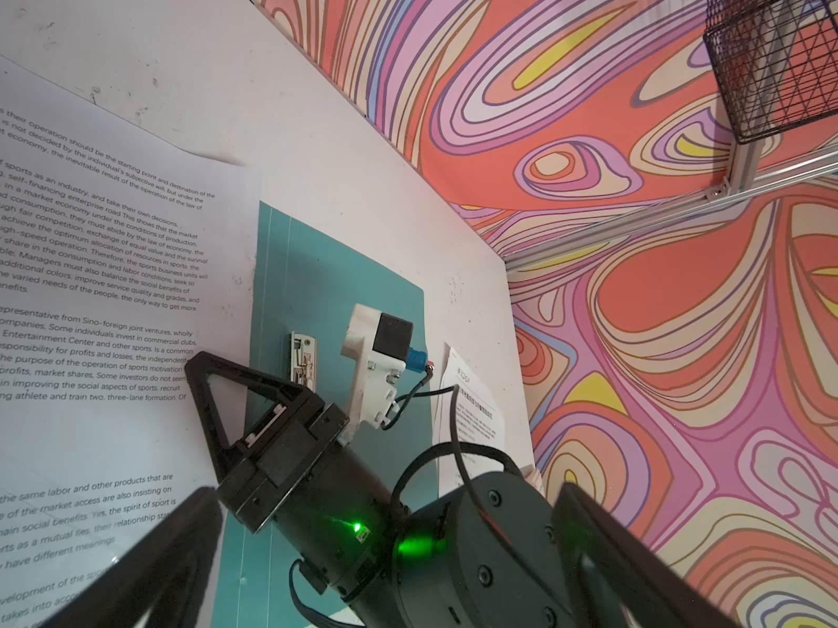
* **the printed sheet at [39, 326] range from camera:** 0.182 metres
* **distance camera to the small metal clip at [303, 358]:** 0.308 metres
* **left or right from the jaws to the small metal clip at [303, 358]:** left
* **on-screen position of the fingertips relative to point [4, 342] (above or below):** below
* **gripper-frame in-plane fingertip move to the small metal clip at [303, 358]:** 0.065 metres to the left, 0.087 metres down
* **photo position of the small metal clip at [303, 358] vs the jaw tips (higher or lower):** higher
